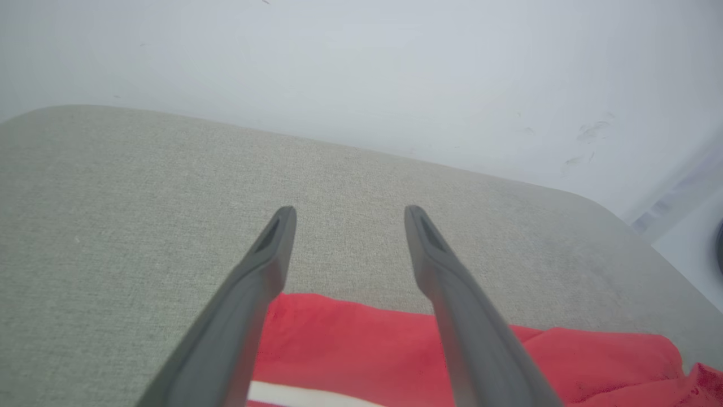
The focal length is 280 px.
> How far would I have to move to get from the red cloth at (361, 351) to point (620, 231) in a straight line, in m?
approx. 0.574 metres
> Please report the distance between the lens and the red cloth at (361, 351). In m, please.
approx. 0.195 metres
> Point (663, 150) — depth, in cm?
approx. 79.3 centimetres
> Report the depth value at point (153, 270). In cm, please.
approx. 21.2 centimetres
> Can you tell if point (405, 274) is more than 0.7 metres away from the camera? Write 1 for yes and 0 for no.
0
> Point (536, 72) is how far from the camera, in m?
approx. 0.610 metres
